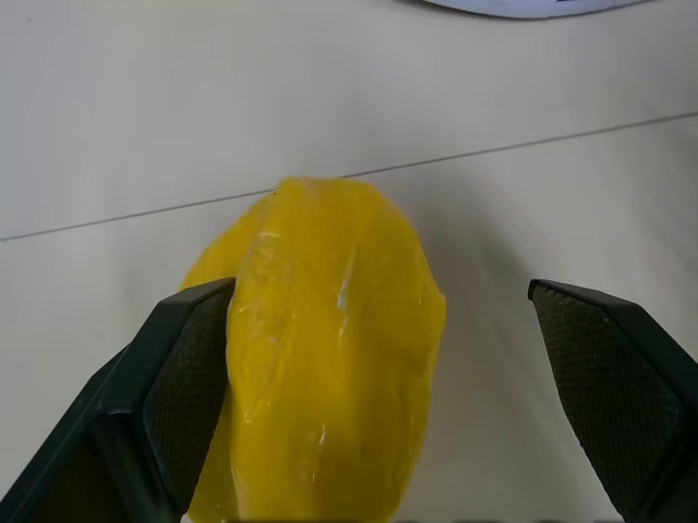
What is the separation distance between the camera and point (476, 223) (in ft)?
0.50

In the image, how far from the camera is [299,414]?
0.07 m

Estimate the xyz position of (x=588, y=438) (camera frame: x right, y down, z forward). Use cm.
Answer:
(4.4, 3.2, 7.8)

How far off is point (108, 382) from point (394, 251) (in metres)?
0.06

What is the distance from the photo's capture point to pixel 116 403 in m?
0.06

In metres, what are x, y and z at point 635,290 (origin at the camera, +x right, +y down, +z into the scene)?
(0.093, 0.008, 0.138)

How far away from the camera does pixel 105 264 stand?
5.85 inches

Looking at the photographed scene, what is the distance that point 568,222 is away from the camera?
0.15m

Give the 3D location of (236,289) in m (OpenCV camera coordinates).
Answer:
(-0.021, 0.005, 0.080)

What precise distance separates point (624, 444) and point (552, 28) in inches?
8.28

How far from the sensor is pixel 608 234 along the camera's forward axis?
0.490 ft

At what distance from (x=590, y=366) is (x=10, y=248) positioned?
185 mm

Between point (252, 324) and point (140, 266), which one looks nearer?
point (252, 324)

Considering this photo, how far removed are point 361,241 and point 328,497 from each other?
4.5cm

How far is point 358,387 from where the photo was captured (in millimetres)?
73

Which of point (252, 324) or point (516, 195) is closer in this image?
point (252, 324)

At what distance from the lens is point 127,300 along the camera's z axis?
0.461 ft

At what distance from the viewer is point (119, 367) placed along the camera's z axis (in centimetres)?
6.2

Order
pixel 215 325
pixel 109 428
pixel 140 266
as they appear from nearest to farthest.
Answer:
pixel 109 428 → pixel 215 325 → pixel 140 266

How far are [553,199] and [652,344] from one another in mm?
104

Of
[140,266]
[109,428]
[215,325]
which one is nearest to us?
[109,428]
